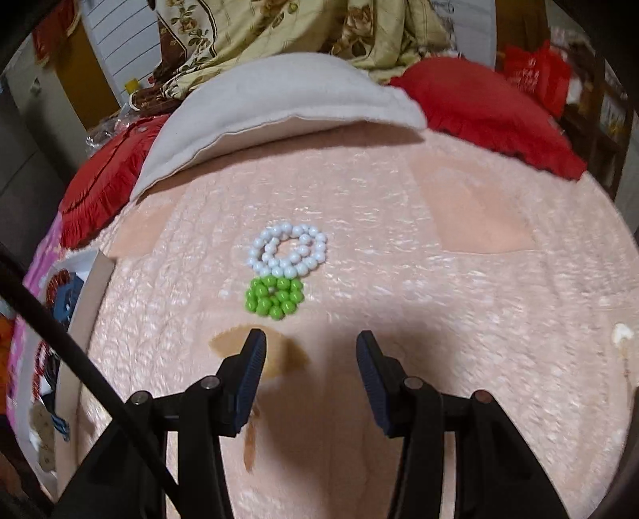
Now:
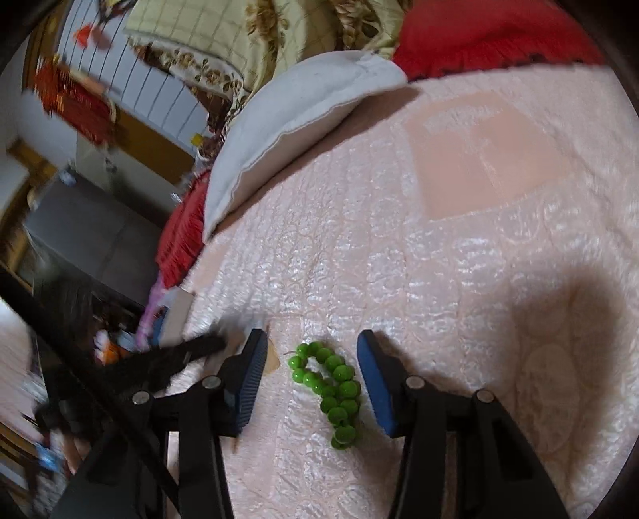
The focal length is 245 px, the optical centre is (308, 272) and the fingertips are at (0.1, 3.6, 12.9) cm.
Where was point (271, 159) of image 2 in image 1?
[260, 133]
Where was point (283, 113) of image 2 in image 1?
[297, 97]
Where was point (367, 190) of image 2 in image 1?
[377, 204]
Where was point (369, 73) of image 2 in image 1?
[399, 106]
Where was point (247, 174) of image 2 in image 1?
[229, 138]
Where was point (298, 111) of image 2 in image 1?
[316, 102]
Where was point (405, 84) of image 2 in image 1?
[422, 128]
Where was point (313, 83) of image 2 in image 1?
[341, 85]
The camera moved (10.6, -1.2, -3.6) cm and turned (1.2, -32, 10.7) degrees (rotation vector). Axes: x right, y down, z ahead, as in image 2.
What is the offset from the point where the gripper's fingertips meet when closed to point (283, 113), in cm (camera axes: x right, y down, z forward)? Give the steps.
Match in image 1: (297, 97)
Lens distortion: large, but it has little effect on this depth
Corrected for the turn = (297, 97) rotated by (-1.2, 32, -10.7) degrees = (406, 79)
Disparity in x = 406 − 283 = 123 px
Pixels from centre = 406 − 308 = 98 px
Depth = (focal length × move right − pixels from centre × move ahead) ÷ disparity = (245 × 10.6 − 98 × (-3.6)) ÷ 123 = (2597 − (-352.8)) ÷ 123 = 2949.8 ÷ 123 = 24.0 cm
Right of the camera ≈ -2.8 cm
Down from the camera ≈ -18.4 cm
Offset = (right, down, depth) − fingertips = (-2.8, -18.4, 24.0) − (0.1, 3.6, 12.9) = (-2.9, -22.0, 11.1) cm
Between the fingers? no
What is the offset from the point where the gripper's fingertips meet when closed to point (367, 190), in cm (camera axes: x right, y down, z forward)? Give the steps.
Match in image 1: (377, 204)
Lens distortion: small
Corrected for the turn = (377, 204) rotated by (-1.2, 32, -10.7) degrees = (551, 151)
Disparity in x = 551 − 367 = 184 px
Pixels from centre = 551 − 308 = 243 px
Depth = (focal length × move right − pixels from centre × move ahead) ÷ disparity = (245 × 10.6 − 243 × (-3.6)) ÷ 184 = (2597 − (-874.8)) ÷ 184 = 3471.8 ÷ 184 = 18.9 cm
Right of the camera ≈ 4.9 cm
Down from the camera ≈ -6.8 cm
Offset = (right, down, depth) − fingertips = (4.9, -6.8, 18.9) − (0.1, 3.6, 12.9) = (4.8, -10.4, 6.0) cm
Between the fingers? no
